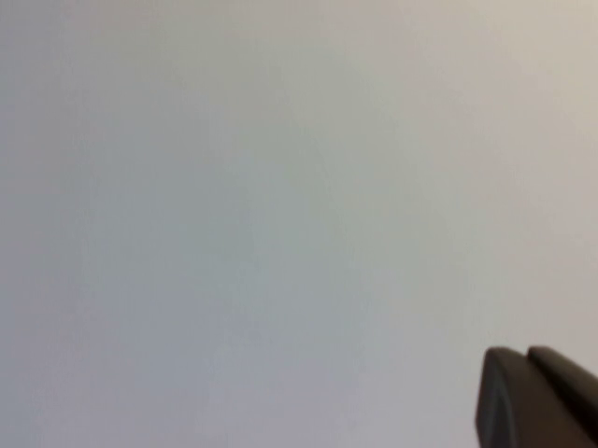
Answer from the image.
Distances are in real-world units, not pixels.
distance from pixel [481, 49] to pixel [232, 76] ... 0.195 m
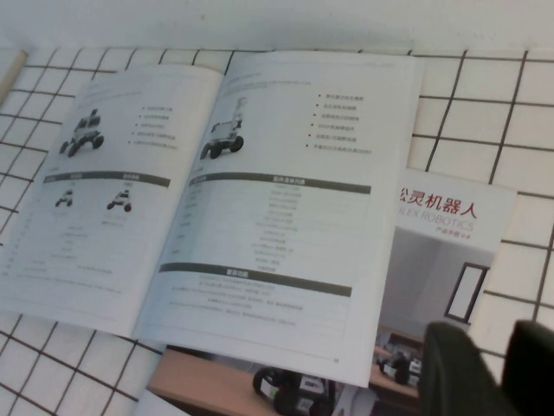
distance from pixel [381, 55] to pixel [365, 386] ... 0.289 m
